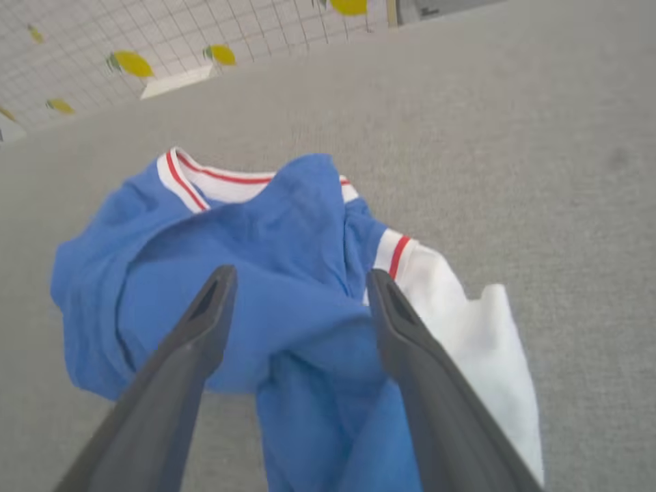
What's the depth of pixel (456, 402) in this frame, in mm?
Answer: 70
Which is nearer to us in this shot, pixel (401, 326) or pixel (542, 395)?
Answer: pixel (401, 326)
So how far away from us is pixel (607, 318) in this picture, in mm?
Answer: 175
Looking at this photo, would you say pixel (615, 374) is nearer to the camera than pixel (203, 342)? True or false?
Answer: False
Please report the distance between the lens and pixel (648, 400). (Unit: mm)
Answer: 157
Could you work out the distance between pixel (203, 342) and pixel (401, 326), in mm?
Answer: 49
